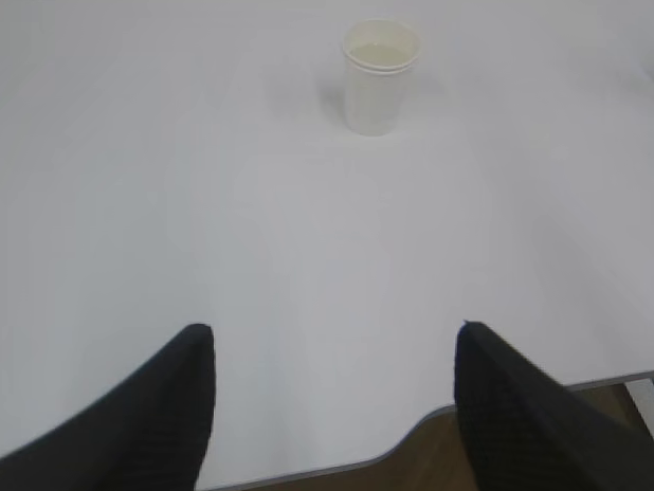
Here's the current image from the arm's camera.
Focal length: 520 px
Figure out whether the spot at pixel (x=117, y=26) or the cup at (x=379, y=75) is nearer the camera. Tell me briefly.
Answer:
The cup at (x=379, y=75) is the nearer one.
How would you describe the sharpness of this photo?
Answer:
Slightly soft and hazy
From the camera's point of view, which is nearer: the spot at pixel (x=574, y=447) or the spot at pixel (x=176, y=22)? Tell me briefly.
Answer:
The spot at pixel (x=574, y=447) is the nearer one.
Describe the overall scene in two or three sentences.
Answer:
A plain white cup stands upright near the far side of a mostly bare white tabletop. Two dark gripper fingers reach in from the bottom corners of the view. Beyond the table's near edge, a brown surface is visible at the lower right.
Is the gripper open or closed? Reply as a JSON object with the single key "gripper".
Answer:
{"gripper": "open"}
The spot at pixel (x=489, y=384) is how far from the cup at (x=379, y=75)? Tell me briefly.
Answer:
Roughly 35.7cm.
